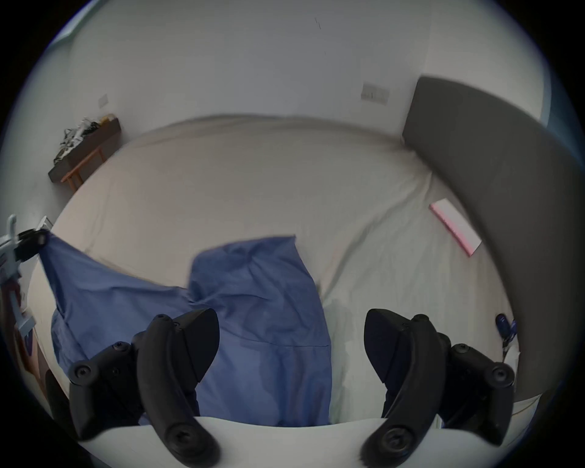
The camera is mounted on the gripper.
Along the optical axis, the spot at x=398, y=158 lies beyond the spot at x=371, y=180 by 5.0 inches.
The depth of the spot at x=231, y=199 is 14.9 inches.
The photo places the spot at x=293, y=337 at a depth of 8.2 inches.
From the camera's viewpoint, the farther of the spot at x=250, y=298 and the spot at x=168, y=197 is the spot at x=168, y=197.
Measured point to point, the spot at x=293, y=337 and the spot at x=398, y=158 are 28.6 inches apart.
Seen from the camera, the spot at x=234, y=299 lies at a depth of 9.4 inches.
